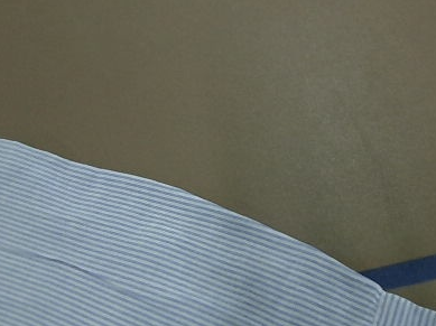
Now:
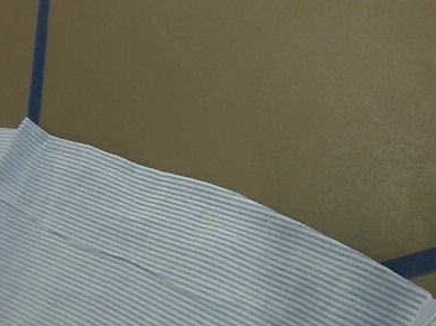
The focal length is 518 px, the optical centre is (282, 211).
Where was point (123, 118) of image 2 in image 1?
[54, 110]
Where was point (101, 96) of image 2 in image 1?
[30, 86]
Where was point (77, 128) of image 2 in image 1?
[5, 120]
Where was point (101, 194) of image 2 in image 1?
[31, 193]
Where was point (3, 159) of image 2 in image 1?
out of view
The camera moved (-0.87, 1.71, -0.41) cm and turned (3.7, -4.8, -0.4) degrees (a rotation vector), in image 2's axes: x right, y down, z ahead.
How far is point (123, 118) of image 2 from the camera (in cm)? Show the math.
Match in image 1: (54, 110)
Lens distortion: small
Without the rotation = (54, 110) rotated by (-3.7, 4.8, 0.4) degrees = (107, 146)
Shift in y = 146 − 118 = 28 px
Pixels from centre = 146 − 211 = -65 px
Depth = (focal length × move down − pixels from centre × move ahead) / shift = (518 × 1.71 − (-65) × (-0.41)) / 28 = (885.78 − 26.65) / 28 = 859.13 / 28 = 30.7 cm
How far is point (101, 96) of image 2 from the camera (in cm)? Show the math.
Match in image 1: (30, 86)
Lens distortion: small
Without the rotation = (30, 86) rotated by (-3.7, 4.8, 0.4) degrees = (85, 123)
Shift in y = 123 − 96 = 27 px
Pixels from centre = 123 − 211 = -88 px
Depth = (focal length × move down − pixels from centre × move ahead) / shift = (518 × 1.71 − (-88) × (-0.41)) / 27 = (885.78 − 36.08) / 27 = 849.7 / 27 = 31.5 cm
